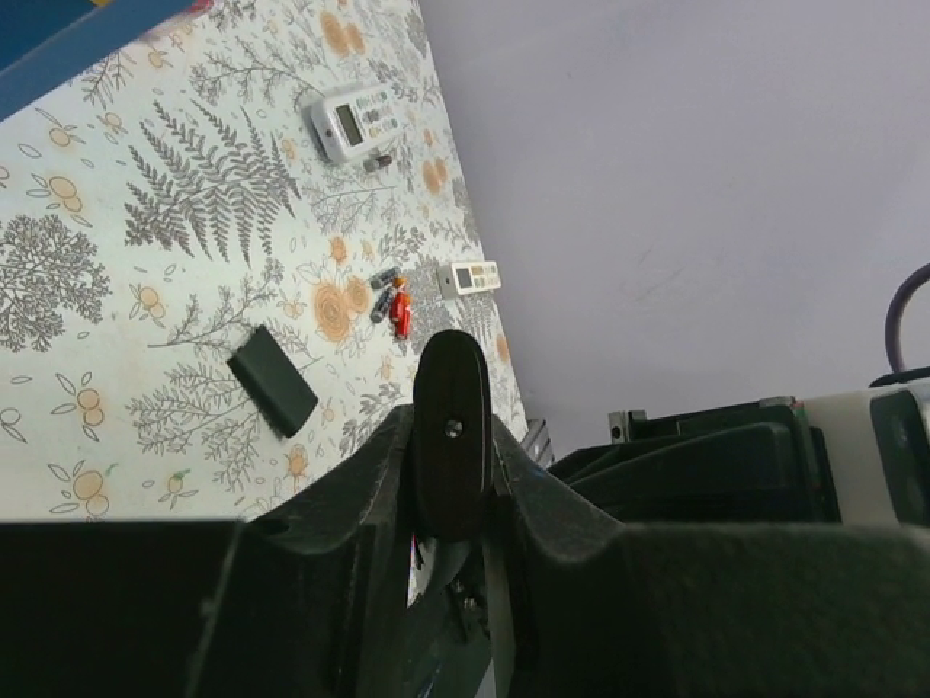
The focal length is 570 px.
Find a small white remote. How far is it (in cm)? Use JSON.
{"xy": [353, 119], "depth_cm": 46.0}
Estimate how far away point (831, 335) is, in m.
0.679
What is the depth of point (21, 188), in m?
0.236
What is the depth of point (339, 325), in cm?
42.7
